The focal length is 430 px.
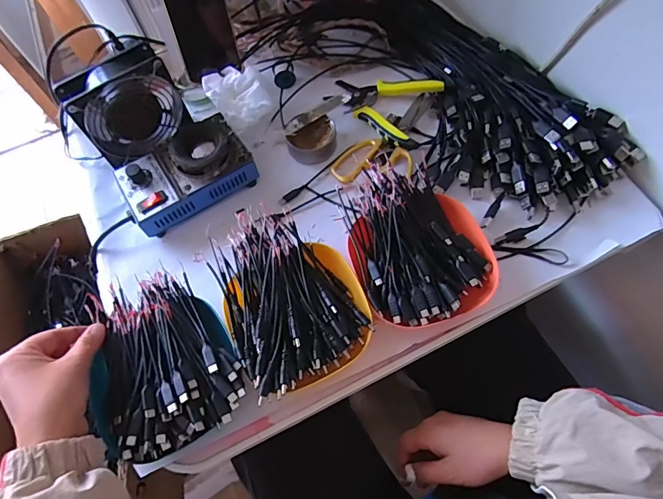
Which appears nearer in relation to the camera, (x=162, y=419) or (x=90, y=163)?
(x=162, y=419)

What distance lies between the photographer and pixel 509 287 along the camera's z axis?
0.452 m

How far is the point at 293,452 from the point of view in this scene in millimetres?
470

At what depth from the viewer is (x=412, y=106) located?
1.839 ft

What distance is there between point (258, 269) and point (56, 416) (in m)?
0.200

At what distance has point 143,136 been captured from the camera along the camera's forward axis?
1.781 feet

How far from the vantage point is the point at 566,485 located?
0.350 meters

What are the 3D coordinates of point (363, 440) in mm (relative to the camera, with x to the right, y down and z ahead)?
(38, 226, 514)

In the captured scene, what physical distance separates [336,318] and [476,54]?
40.4 cm

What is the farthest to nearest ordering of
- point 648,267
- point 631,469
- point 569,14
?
point 648,267 → point 569,14 → point 631,469

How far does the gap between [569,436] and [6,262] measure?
82.2 centimetres

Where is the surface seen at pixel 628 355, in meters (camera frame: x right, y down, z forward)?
(0.441, 0.157, 0.643)

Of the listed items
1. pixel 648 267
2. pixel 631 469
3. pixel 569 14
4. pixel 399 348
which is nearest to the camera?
pixel 631 469

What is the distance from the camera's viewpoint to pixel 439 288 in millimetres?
419

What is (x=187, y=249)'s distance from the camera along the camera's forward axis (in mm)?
505

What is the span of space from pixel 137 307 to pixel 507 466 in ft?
1.249

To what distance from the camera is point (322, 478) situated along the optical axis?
0.477 meters

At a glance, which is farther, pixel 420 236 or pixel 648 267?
pixel 648 267

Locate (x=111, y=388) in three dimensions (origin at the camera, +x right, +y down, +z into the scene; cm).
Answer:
(-20.4, 12.9, 40.1)

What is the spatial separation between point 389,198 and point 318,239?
0.098 m

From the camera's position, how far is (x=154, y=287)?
439mm

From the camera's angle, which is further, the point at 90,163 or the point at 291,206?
the point at 90,163

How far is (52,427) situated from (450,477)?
1.143ft
